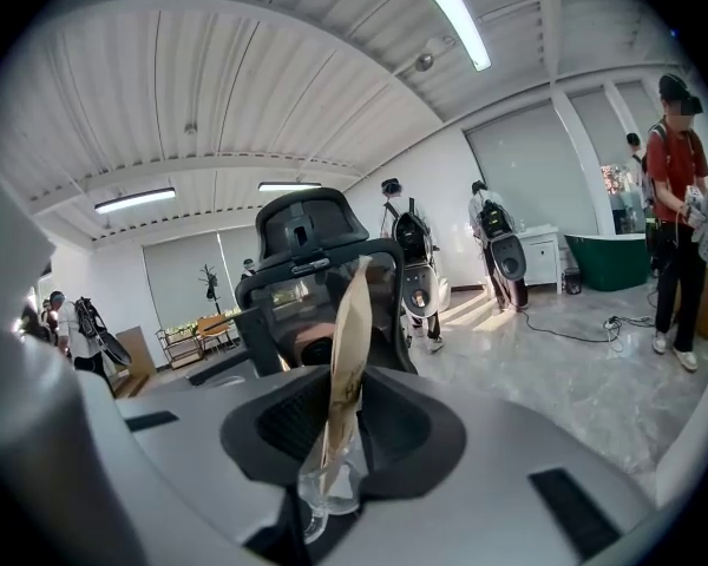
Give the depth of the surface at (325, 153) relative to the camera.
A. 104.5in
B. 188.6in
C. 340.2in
A.
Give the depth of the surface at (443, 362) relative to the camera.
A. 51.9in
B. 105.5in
A.
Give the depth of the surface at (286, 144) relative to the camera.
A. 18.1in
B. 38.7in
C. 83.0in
C.
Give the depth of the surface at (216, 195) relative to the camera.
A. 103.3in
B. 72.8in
A.
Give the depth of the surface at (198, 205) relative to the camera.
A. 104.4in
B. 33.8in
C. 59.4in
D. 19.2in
A.
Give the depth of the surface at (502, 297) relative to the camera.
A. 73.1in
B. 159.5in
A.
